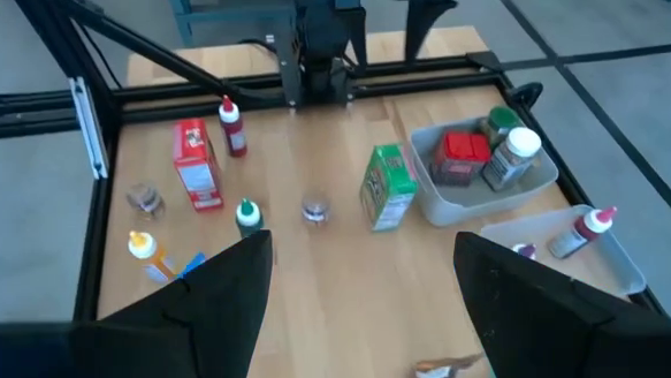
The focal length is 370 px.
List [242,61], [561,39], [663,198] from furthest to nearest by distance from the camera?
[561,39] > [663,198] > [242,61]

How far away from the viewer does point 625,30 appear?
92.71 inches

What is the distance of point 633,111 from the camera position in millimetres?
1957

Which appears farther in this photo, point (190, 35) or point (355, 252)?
point (190, 35)

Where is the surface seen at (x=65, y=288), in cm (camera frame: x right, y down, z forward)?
(-95.2, 35.0, 129.8)

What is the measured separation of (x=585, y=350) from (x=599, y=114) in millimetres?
2321

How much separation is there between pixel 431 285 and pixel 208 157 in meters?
0.347

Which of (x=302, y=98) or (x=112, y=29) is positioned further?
(x=302, y=98)

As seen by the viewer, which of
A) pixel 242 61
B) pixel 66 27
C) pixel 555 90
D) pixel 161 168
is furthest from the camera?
pixel 555 90

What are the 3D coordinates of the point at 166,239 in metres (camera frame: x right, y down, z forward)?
(-0.244, 0.072, 0.535)

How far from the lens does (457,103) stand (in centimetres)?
71.9

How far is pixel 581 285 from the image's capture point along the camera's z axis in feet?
0.238

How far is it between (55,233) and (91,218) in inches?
44.27

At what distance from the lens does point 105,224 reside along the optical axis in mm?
543

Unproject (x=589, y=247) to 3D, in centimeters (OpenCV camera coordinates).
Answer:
(38.3, 8.7, 56.3)

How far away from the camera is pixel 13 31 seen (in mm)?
1950

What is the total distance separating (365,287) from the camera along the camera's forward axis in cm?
51.6

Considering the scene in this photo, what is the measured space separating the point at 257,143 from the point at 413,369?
0.417 metres

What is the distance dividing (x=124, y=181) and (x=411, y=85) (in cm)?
53.0

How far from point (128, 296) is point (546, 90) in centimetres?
217.6

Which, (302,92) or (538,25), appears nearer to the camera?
(302,92)

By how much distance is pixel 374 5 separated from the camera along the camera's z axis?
7.688 feet

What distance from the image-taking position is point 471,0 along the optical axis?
8.025ft
